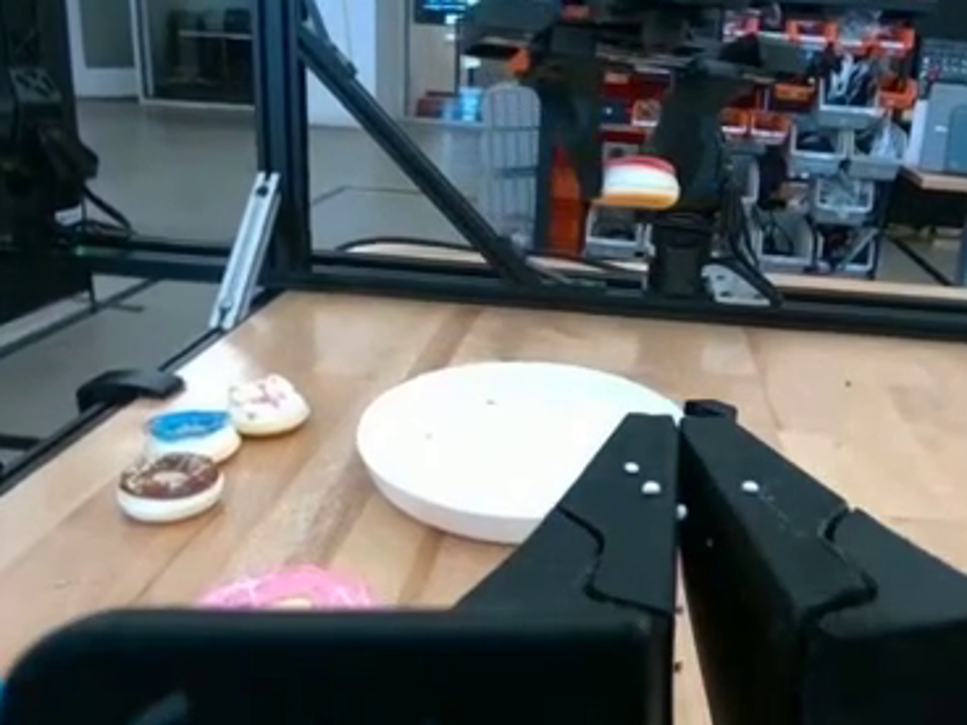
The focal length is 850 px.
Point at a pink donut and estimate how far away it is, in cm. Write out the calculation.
Position in the image: (303, 587)
Edge pixels: (222, 587), (366, 587)
Span in pixels = 366 - 222 = 144 px
Actual span ≈ 5.6 cm
Depth = focal length * actual span / span in pixels = 850 * 5.6 / 144 = 33.1 cm
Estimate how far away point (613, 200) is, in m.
0.435
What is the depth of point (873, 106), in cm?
232.5
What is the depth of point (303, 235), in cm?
78.6
